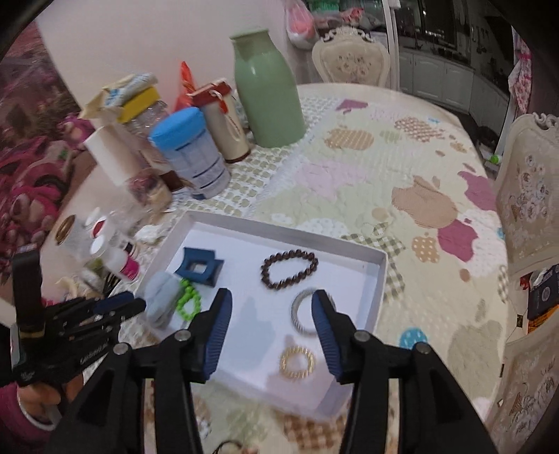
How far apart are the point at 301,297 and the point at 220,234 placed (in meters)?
0.179

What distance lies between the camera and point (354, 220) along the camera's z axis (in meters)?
0.317

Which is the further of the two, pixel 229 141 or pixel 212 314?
pixel 229 141

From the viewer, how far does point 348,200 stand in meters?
0.342

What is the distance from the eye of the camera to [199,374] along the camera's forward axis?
0.200ft

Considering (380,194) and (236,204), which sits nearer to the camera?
(380,194)

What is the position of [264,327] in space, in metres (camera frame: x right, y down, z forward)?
(-0.017, 0.125, 0.248)

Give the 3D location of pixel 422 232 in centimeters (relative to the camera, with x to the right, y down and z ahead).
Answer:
(21.9, 0.6, 27.6)

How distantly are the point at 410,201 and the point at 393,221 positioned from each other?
6.0 centimetres

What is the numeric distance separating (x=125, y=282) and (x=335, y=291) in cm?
38.9

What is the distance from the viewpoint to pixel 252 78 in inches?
14.05

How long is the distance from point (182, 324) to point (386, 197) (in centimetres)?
38.2

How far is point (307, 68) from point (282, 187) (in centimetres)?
127.9

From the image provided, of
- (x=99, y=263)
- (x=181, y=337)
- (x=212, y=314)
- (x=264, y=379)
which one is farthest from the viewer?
(x=99, y=263)

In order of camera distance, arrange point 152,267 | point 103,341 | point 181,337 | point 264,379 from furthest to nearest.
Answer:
point 152,267, point 264,379, point 103,341, point 181,337

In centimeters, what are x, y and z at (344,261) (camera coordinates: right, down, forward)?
(8.9, 4.5, 27.9)

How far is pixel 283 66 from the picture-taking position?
1.161 ft

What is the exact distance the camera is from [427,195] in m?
0.312

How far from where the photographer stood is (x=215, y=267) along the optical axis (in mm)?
307

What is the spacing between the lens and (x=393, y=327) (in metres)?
0.213

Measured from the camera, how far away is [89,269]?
1.097 ft

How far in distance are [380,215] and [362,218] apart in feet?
0.101
